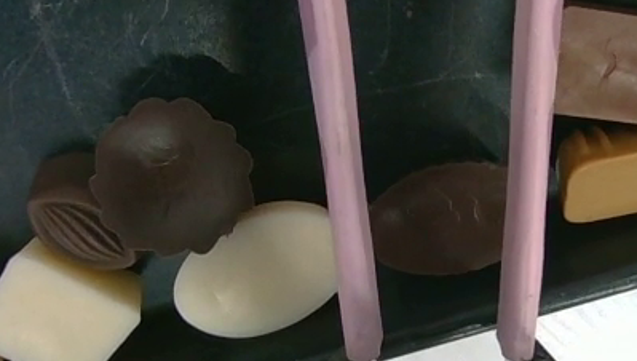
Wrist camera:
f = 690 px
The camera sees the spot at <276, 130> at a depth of 15.2 centimetres.
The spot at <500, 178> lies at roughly 13.9 centimetres from the camera.
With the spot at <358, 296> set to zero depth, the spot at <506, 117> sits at 3.0 centimetres.
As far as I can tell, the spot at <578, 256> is 14.5 centimetres from the camera.
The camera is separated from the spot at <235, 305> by 15.1 centimetres.
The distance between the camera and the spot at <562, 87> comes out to 13.3 centimetres.
